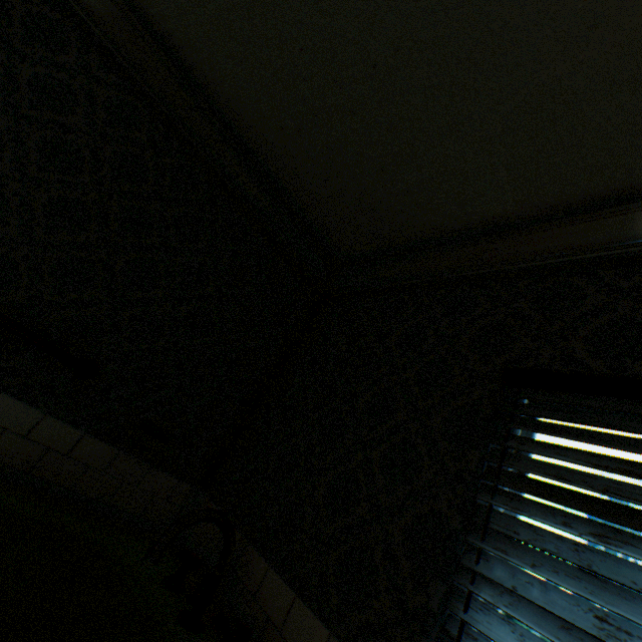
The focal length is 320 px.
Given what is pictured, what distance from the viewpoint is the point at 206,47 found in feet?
6.07

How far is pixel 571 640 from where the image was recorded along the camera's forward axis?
84cm

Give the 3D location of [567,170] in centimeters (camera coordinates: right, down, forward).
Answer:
(113, -69, 147)

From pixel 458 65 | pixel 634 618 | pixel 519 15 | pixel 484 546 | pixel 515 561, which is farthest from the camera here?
pixel 458 65

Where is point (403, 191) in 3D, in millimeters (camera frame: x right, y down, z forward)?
(505, -793, 1960)

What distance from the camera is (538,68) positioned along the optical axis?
1252 mm

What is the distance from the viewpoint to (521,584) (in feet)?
3.19

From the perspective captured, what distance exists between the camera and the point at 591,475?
105 cm

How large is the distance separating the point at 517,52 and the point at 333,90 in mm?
845

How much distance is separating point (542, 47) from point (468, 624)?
6.63 feet

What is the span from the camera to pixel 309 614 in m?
1.25

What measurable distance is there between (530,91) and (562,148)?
291mm

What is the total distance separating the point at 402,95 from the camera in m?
1.55

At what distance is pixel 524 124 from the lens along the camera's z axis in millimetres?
1413

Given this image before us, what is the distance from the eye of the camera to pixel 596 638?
0.83 m

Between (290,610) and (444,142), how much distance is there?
7.33 feet

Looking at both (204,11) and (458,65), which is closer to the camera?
(458,65)

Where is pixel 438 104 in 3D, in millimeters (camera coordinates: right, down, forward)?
(555, -1017, 1511)

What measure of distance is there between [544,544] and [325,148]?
6.99 ft

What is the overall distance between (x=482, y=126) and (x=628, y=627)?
1.82 meters

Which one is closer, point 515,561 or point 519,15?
point 515,561

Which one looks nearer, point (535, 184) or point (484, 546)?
point (484, 546)

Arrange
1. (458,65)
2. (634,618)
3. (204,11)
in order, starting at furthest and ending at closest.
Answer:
(204,11), (458,65), (634,618)
